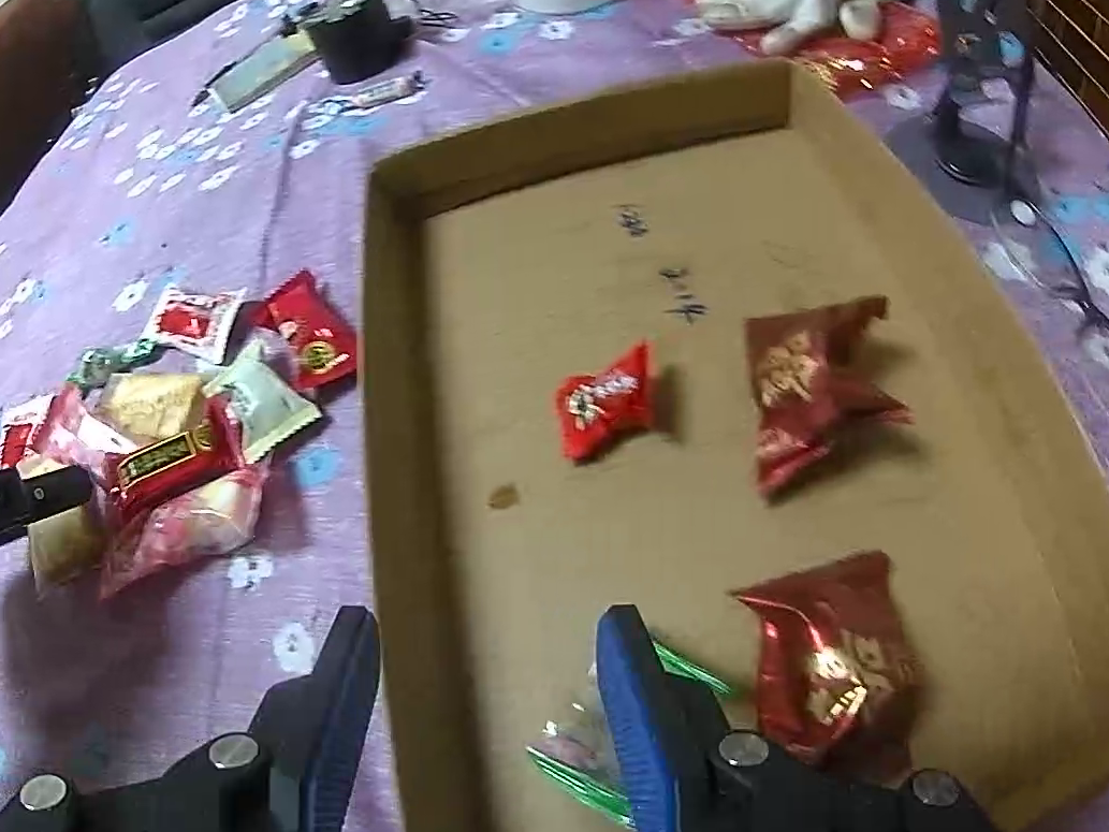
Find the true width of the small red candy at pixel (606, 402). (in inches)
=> 0.9 inches
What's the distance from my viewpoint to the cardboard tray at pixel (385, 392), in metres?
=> 0.223 metres
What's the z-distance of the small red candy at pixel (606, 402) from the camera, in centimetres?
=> 20.5 centimetres
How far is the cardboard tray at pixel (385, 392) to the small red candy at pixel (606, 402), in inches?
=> 2.9 inches
